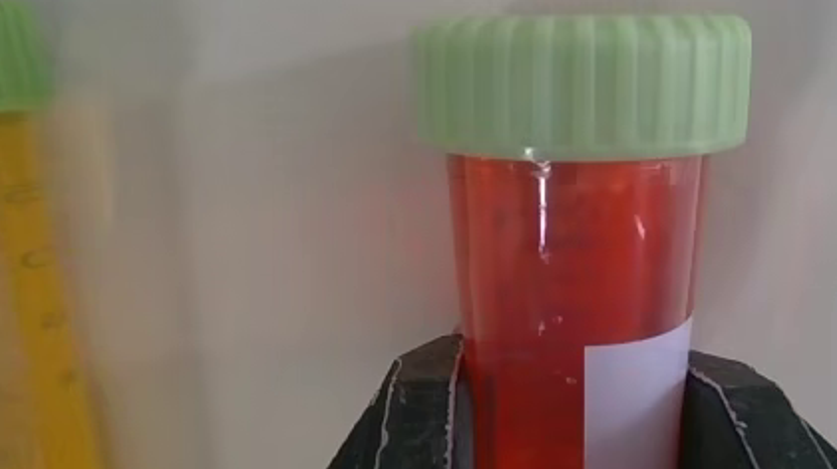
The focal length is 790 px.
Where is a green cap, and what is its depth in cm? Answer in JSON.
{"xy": [541, 86], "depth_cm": 7.4}
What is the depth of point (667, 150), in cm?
7.6
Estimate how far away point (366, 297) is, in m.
0.110
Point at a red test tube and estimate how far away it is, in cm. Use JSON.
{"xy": [577, 126], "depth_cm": 7.4}
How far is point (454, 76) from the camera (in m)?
0.077
